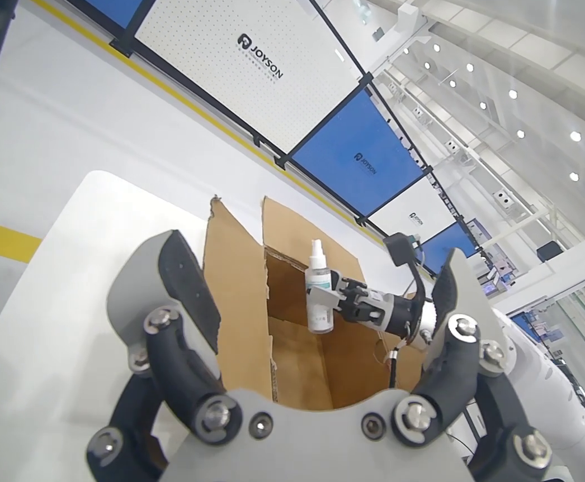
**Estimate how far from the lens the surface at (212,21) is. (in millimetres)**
I'd say 1806 millimetres.

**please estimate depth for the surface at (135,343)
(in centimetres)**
It's roughly 8.5 centimetres from the lens.

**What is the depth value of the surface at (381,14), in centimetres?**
Roughly 571.9 centimetres from the viewpoint.

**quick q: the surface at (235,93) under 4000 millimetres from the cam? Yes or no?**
yes

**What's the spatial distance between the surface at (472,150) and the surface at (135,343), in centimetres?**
Estimated: 745.9 centimetres.

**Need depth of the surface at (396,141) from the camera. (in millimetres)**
It's about 2689 millimetres away.

